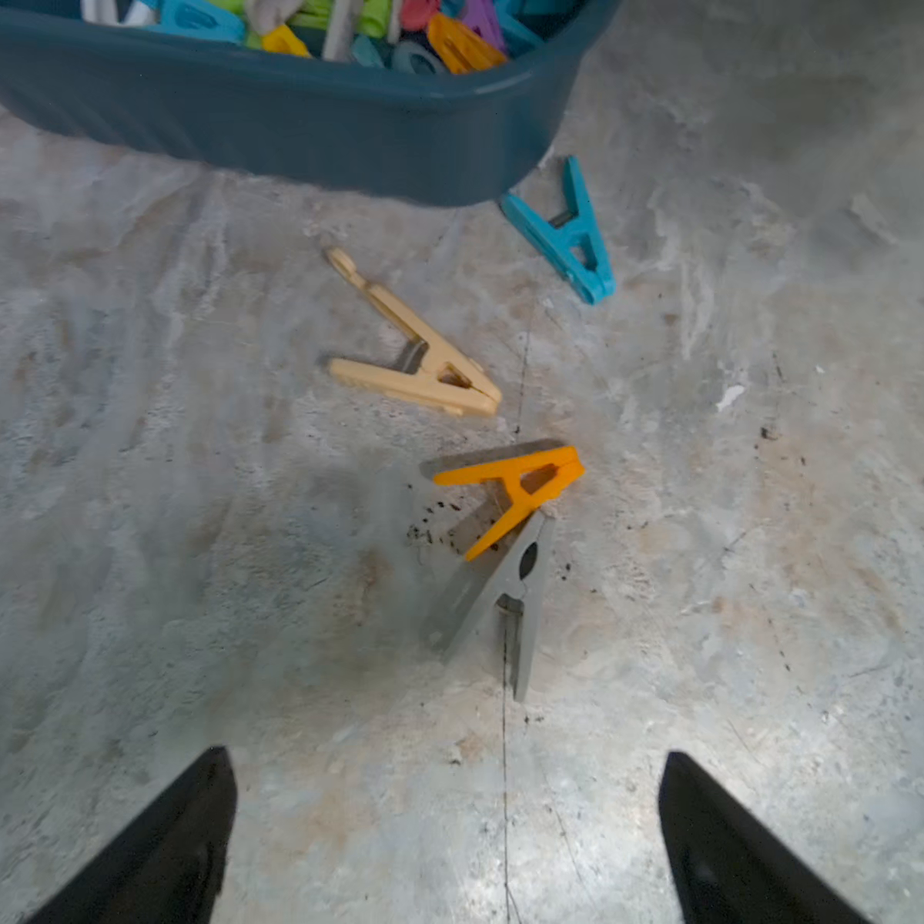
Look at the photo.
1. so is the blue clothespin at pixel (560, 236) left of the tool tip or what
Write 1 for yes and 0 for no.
0
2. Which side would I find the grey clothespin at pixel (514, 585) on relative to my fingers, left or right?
right
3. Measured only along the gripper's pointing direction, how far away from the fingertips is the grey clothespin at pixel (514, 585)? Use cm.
6.8cm
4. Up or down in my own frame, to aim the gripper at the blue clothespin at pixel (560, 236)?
up
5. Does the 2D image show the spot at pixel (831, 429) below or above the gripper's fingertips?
above
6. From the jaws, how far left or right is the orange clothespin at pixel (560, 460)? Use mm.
38mm right
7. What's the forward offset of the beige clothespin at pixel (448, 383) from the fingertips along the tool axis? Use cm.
11.1cm
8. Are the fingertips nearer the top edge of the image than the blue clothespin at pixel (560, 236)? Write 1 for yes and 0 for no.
0
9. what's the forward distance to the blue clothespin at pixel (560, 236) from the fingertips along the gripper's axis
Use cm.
13.1cm
